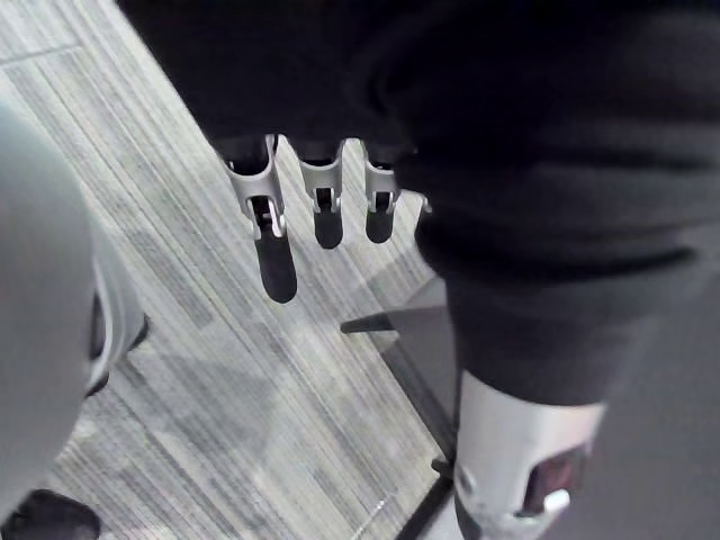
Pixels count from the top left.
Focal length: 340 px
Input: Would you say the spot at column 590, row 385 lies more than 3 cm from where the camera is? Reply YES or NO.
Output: YES.
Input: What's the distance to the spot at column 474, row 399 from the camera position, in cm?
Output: 7.8
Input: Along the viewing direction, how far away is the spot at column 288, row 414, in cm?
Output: 61.0
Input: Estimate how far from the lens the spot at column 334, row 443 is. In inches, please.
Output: 25.8
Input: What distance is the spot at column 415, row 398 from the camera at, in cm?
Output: 76.6
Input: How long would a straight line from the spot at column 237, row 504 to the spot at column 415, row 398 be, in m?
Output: 0.394
